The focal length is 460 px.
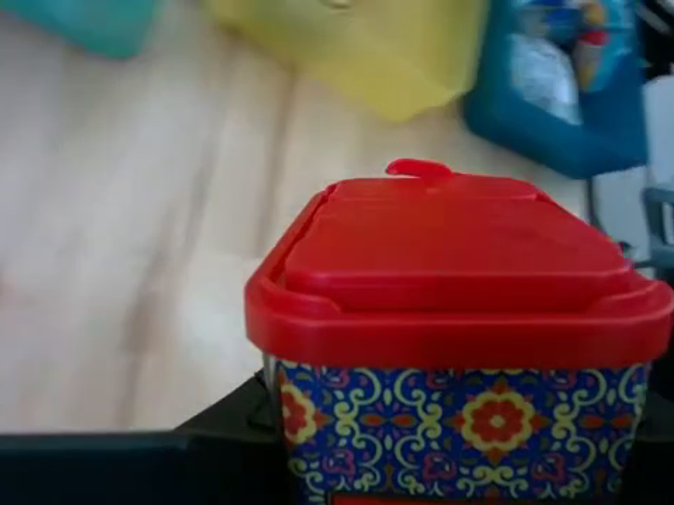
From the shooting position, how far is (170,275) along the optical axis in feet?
0.856

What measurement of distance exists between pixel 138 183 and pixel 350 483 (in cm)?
24.8

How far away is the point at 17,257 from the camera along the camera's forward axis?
23.2cm

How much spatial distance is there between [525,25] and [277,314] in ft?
1.378

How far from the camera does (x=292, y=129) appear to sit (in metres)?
0.314

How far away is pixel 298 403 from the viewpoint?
4.9cm

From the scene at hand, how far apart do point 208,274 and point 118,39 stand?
0.136 meters

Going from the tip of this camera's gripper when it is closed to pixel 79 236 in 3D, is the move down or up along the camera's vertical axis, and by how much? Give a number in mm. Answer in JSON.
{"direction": "up", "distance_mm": 28}

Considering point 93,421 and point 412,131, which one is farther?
point 412,131

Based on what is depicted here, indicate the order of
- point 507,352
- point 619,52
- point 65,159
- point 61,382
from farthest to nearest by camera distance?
point 619,52 > point 65,159 > point 61,382 > point 507,352

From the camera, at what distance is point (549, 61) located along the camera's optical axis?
0.367 m

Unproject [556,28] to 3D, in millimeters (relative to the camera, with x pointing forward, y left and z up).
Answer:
(389, -196, 200)

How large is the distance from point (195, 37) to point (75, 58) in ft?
0.232

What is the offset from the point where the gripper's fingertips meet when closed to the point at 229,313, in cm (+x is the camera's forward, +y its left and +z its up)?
(16.2, 8.2, -1.5)

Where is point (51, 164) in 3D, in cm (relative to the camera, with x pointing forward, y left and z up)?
(24.7, 14.6, 4.5)

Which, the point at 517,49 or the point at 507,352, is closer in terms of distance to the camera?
the point at 507,352

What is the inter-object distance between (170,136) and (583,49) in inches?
15.34

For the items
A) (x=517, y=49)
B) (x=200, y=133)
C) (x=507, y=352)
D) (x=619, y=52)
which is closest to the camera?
(x=507, y=352)

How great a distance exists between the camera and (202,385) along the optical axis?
255mm

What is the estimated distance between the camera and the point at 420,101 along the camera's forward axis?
331 millimetres

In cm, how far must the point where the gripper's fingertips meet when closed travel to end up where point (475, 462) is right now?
6.0

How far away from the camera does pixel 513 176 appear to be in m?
0.407

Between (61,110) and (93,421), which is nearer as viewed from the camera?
(93,421)

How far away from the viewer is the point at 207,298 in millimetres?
266

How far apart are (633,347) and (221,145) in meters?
0.277

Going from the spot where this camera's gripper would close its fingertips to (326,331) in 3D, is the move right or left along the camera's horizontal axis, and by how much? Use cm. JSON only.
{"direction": "left", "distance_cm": 2.2}

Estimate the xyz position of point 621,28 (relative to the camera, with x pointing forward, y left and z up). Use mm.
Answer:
(395, -263, 207)
